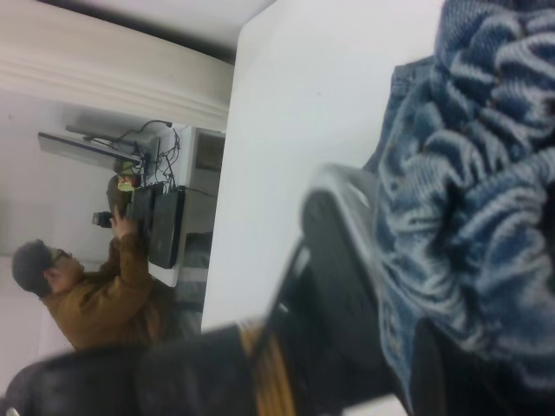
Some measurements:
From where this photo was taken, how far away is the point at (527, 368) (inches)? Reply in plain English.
The point at (527, 368) is at a depth of 4.3 inches.
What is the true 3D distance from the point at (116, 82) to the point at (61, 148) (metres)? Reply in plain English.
Measured point to point, the point at (116, 82) and the point at (61, 148) are 1.538 metres apart.
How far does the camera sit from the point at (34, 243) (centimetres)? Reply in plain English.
The point at (34, 243) is at a depth of 220.8 centimetres.
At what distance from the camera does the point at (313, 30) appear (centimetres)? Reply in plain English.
Seen from the camera, the point at (313, 30) lies at a depth of 68.8 centimetres.
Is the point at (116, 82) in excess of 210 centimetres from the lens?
No.
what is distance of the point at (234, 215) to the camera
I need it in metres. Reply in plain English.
The distance between the lens and the point at (234, 215) is 0.897 metres.
